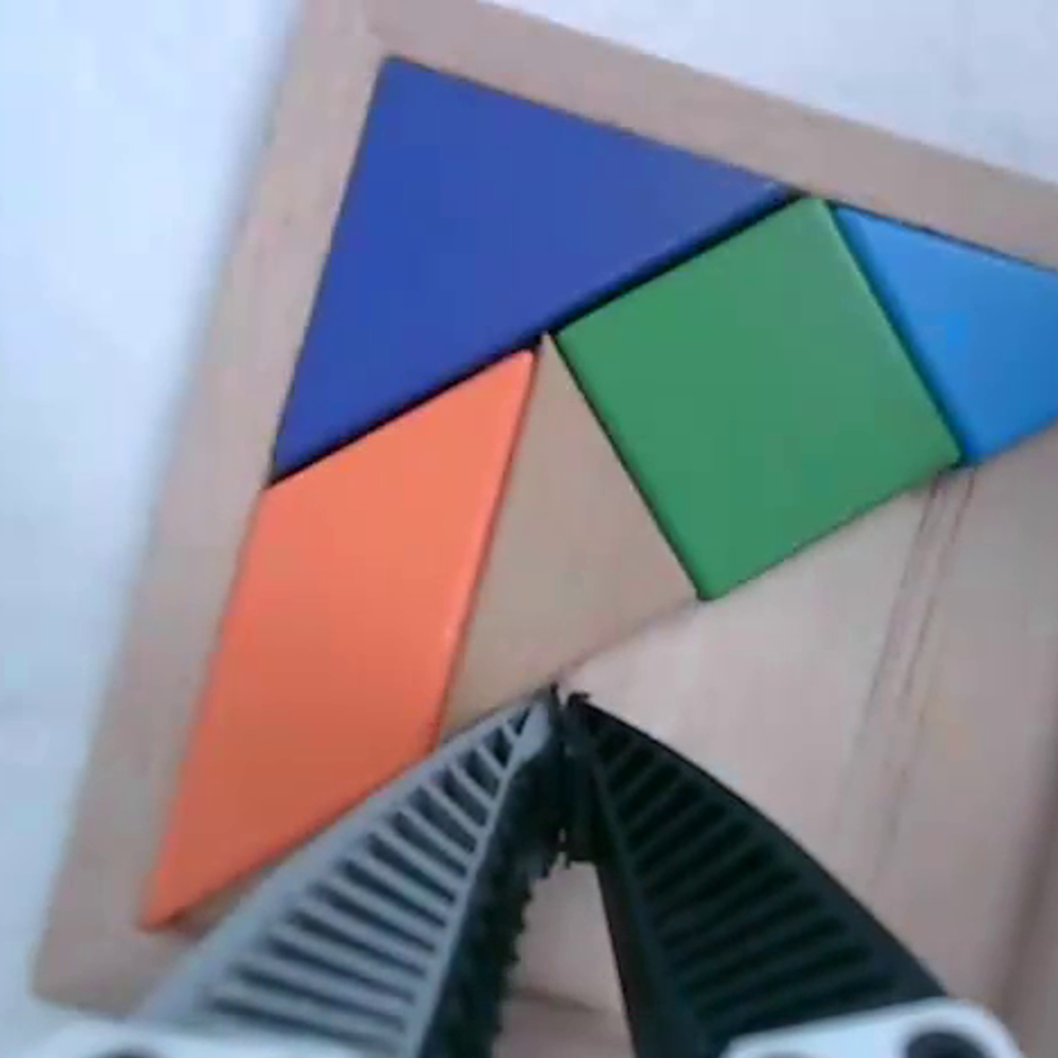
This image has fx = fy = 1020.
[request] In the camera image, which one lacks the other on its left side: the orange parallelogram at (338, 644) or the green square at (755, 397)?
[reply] the orange parallelogram
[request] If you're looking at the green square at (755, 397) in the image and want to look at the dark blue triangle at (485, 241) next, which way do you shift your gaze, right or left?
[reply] left
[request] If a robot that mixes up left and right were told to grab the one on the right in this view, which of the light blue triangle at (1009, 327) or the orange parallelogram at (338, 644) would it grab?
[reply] the orange parallelogram
